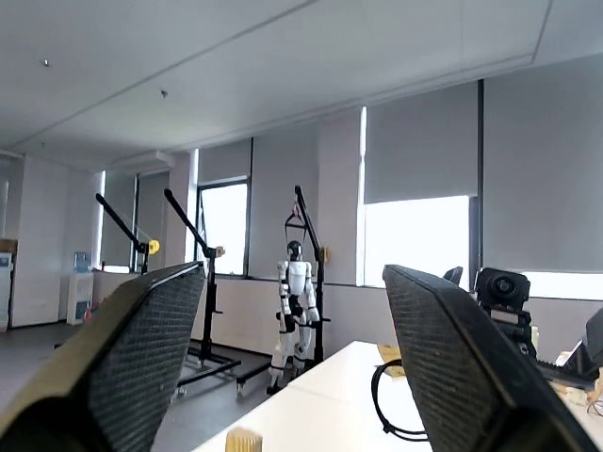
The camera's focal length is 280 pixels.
Question: is the spot at pixel 440,360 nearer to camera compared to the spot at pixel 202,266
Reply YES or NO.
Answer: YES.

Question: Quick one: the spot at pixel 169,311 nearer the lens than the spot at pixel 391,302? Reply YES or NO.
Answer: YES.

Question: does the spot at pixel 289,26 sit further than 1000 mm away from the lens
Reply YES or NO.
Answer: YES.

Question: the depth at the spot at pixel 426,427?
Answer: Approx. 72 mm.

Question: What distance separates the spot at pixel 414,367 from the camera?
Answer: Approx. 79 mm.

